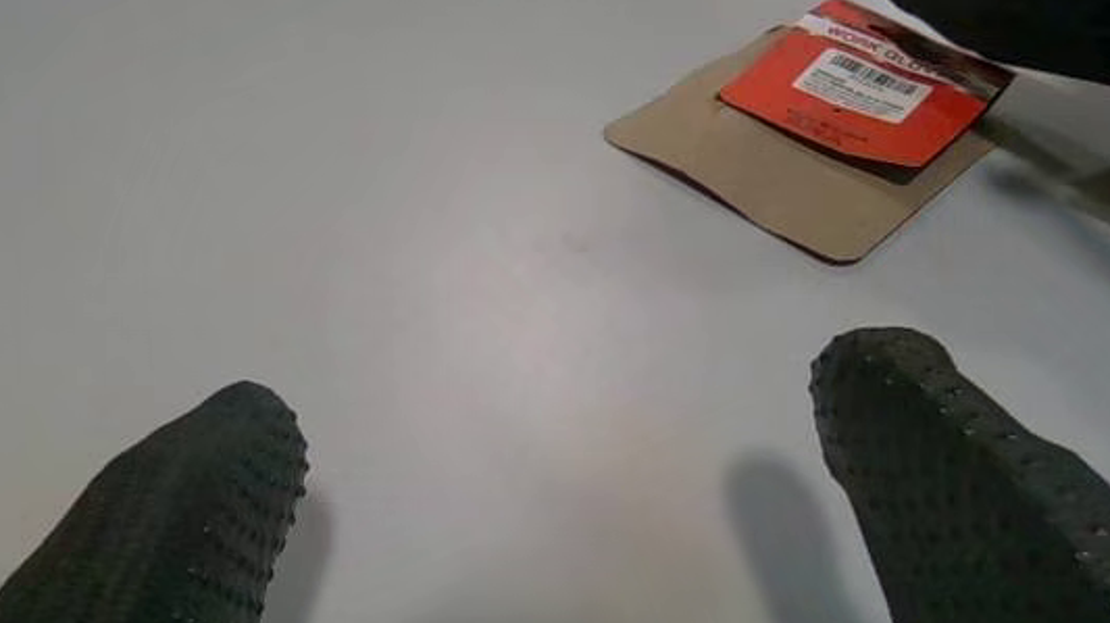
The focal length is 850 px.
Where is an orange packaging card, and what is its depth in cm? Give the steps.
Pixel: (854, 82)
Edges: (772, 46), (963, 130)
Apparent size = sqrt((963 - 772)^2 + (130 - 46)^2) = 209 px
Physical size ≈ 5.1 cm
Depth = focal length * physical size / apparent size = 850 * 5.1 / 209 = 20.7 cm
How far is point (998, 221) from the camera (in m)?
0.186
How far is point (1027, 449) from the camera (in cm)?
6.8
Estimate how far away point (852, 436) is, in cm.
9.0
